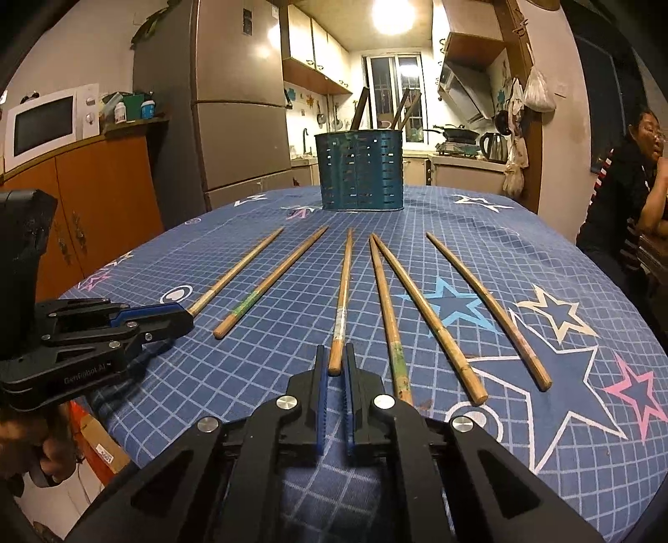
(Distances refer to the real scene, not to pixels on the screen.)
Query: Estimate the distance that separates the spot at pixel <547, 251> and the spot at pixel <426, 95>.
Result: 342cm
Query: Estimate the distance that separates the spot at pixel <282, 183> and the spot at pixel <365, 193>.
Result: 89cm
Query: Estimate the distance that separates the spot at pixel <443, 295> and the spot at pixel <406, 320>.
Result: 4cm
